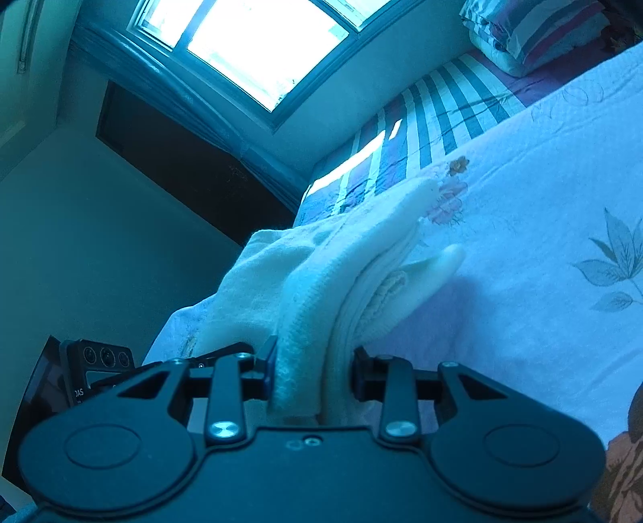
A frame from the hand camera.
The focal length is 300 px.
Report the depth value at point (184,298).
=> approx. 8.0 ft
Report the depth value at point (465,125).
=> approx. 2.7 ft
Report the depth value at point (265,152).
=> approx. 6.4 ft
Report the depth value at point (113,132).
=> approx. 6.7 ft
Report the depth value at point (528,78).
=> approx. 2.1 ft
